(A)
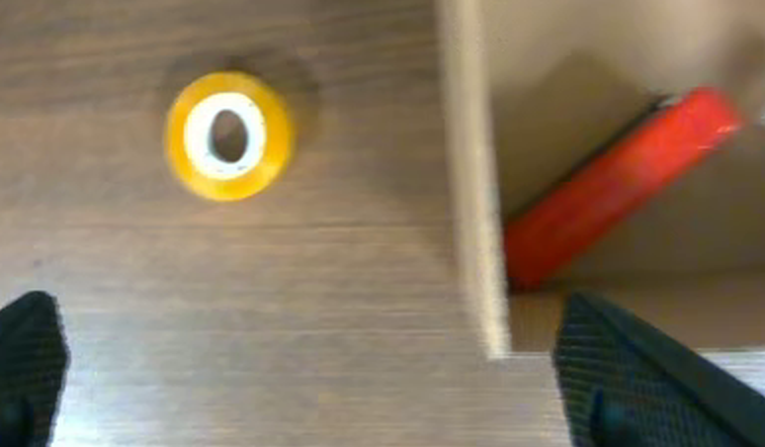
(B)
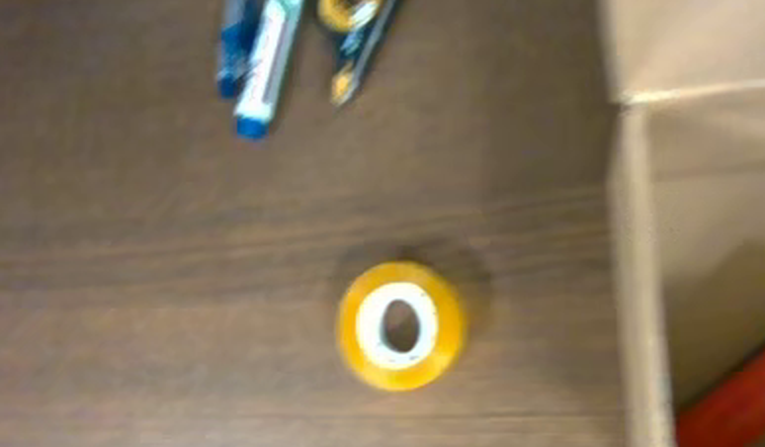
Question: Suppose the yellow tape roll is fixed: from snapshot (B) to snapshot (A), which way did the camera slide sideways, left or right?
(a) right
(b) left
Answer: a

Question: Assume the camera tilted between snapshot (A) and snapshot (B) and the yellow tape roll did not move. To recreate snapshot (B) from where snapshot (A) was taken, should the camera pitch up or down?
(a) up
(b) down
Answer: a

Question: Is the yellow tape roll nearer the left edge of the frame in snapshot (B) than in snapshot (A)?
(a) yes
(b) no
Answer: b

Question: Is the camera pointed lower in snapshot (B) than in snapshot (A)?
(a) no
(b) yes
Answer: a

